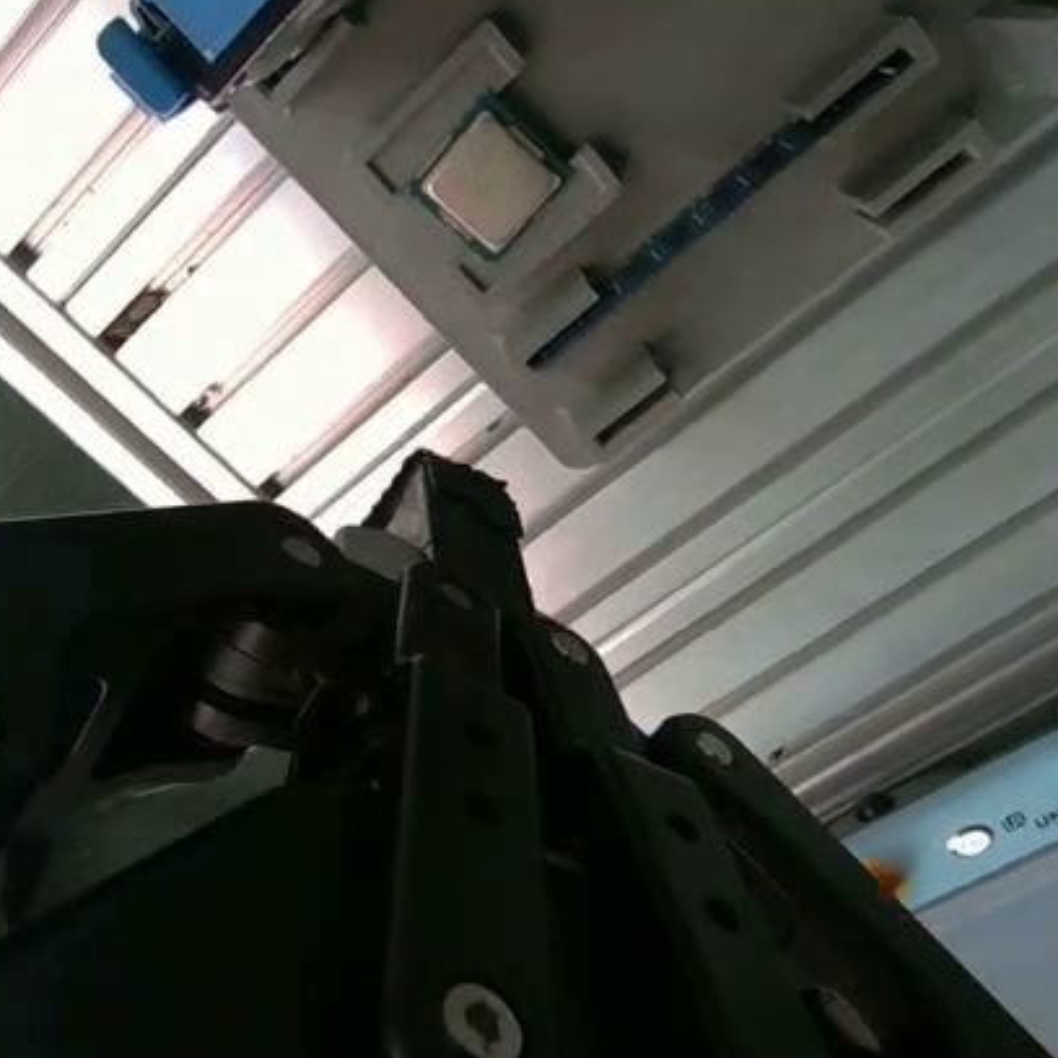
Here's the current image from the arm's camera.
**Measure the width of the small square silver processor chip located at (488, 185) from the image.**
About 0.033 m across.

